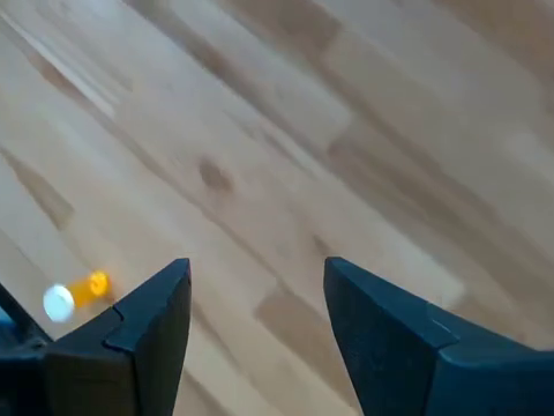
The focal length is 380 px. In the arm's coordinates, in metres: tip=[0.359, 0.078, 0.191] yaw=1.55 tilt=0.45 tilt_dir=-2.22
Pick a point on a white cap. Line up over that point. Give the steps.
White cap: pixel (57, 296)
Spot straight below the gripper: (333, 207)
Gap right in the image ≈ -0.209 m
Gap up in the image ≈ -0.074 m
Image right, in the arm's axes = (cos(yaw), sin(yaw)) = (cos(1.55), sin(1.55)) = (0.021, 1.000)
Image up, in the arm's axes = (-sin(yaw), cos(yaw)) = (-1.000, 0.021)
Move = gap right · image right + gap up · image up = -0.209 · (0.021, 1.000) + (-0.074) · (-1.000, 0.021) = (0.070, -0.211) m
New position = tip + move = (0.359, 0.078) + (0.070, -0.211) = (0.429, -0.133) m
Length of the move = √(0.070² + (-0.211)²) = 0.222 m
Lined up to begin with (within 0.02 m)? 0.222 ≥ 0.02, so no
